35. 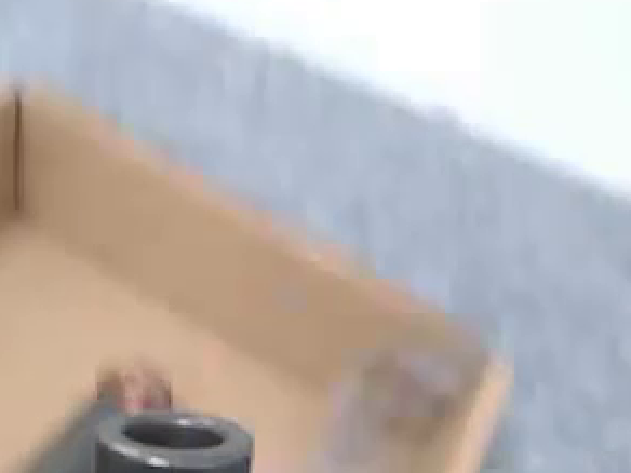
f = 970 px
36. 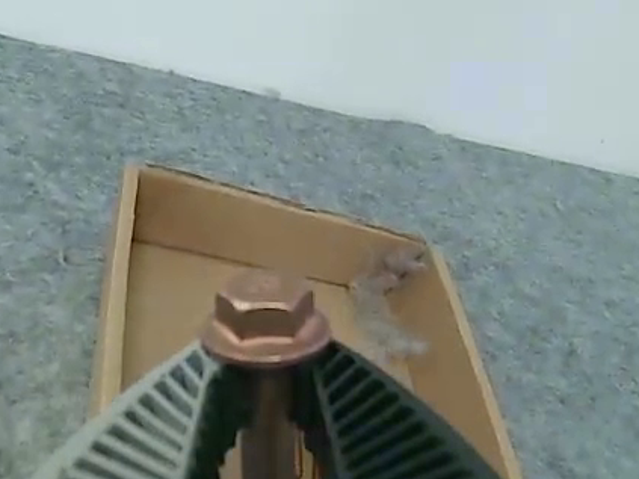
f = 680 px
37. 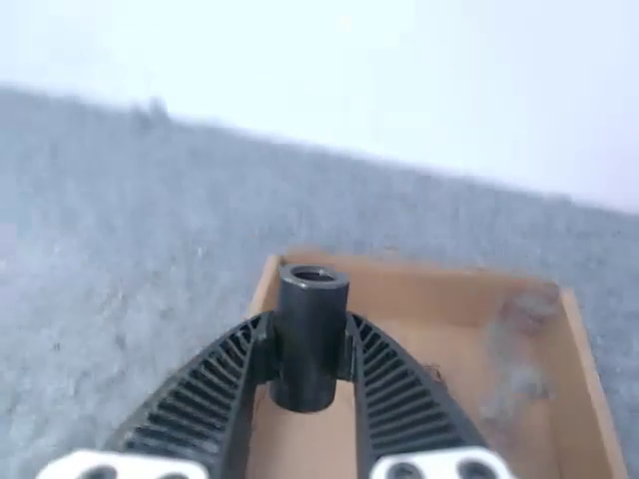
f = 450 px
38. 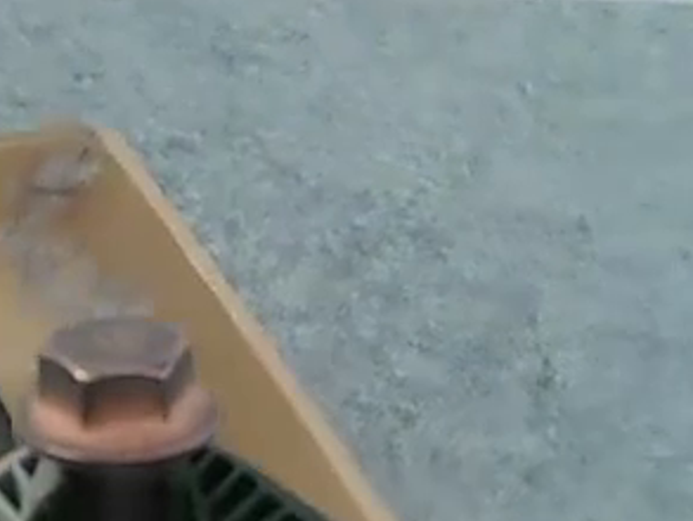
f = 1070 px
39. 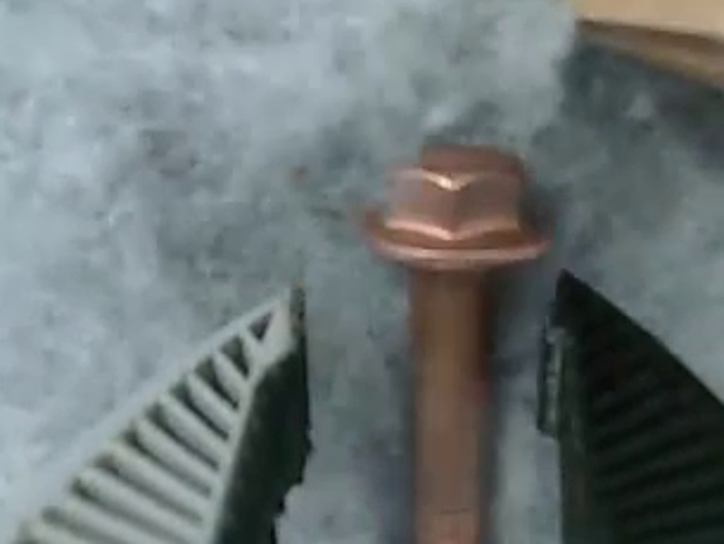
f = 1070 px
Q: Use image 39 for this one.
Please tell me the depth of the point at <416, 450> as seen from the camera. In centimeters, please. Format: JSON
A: {"result_cm": 12.6}
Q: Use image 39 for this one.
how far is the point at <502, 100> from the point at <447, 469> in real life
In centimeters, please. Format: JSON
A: {"result_cm": 4.3}
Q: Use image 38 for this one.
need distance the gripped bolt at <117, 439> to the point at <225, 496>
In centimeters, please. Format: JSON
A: {"result_cm": 1.2}
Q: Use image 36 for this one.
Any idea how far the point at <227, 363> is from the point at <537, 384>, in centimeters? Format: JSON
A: {"result_cm": 27.9}
